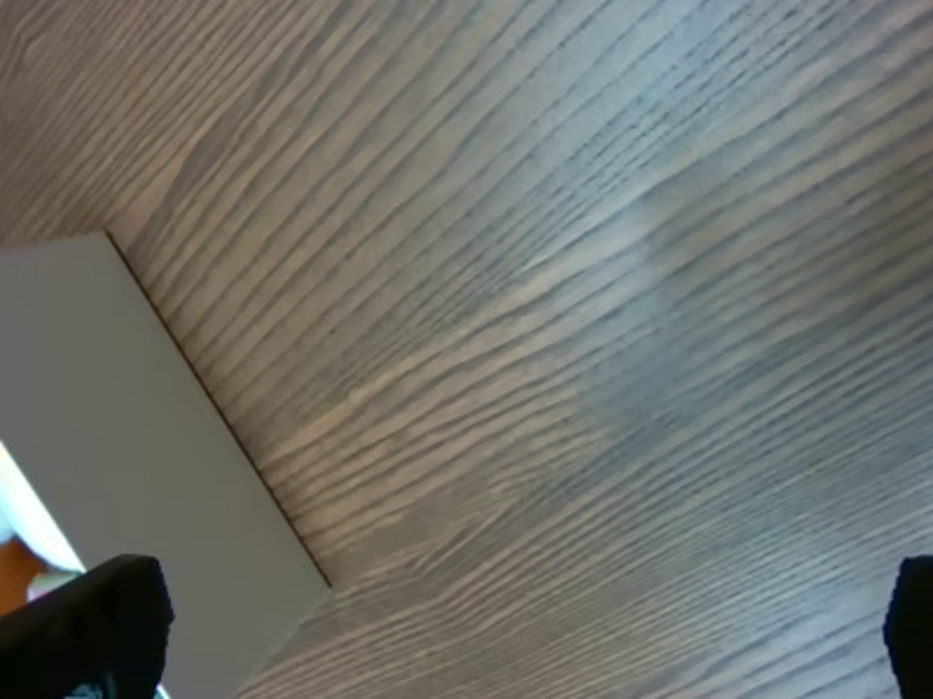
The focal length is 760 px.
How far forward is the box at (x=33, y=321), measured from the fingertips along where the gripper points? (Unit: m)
0.181 m
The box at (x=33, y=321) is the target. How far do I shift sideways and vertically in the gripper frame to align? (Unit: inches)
left by 7.1 in; down by 1.8 in
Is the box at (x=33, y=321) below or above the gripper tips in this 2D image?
above
